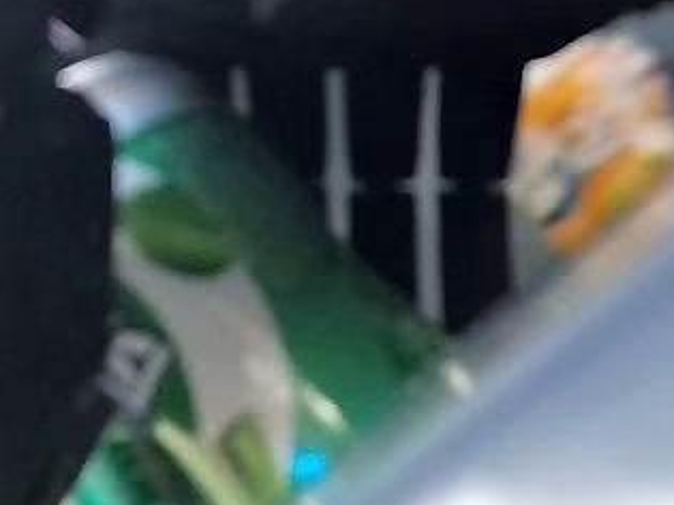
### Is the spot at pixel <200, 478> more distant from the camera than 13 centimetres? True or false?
false

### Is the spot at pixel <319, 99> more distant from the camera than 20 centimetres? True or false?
false

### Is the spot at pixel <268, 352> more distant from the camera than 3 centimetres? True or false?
true

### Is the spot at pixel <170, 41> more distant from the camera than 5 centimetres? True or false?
true

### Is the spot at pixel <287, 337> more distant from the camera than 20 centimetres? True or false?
false

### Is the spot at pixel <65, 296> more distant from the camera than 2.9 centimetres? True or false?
true

